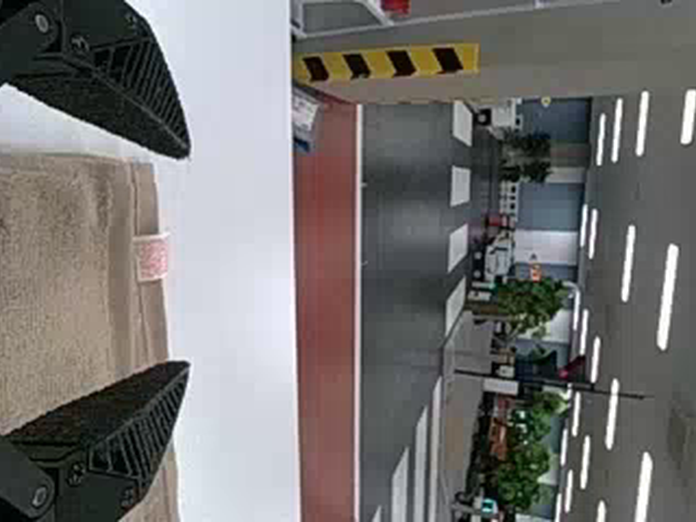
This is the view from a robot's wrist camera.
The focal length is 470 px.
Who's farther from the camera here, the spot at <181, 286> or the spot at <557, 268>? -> the spot at <557, 268>
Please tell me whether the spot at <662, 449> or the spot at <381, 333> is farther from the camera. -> the spot at <662, 449>
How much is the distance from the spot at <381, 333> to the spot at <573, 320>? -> 8.81 m
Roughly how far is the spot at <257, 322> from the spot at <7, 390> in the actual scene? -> 0.22 m
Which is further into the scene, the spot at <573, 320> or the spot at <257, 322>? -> the spot at <573, 320>
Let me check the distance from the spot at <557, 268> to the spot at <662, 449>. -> 6.71 m
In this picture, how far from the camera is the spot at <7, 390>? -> 0.22 m
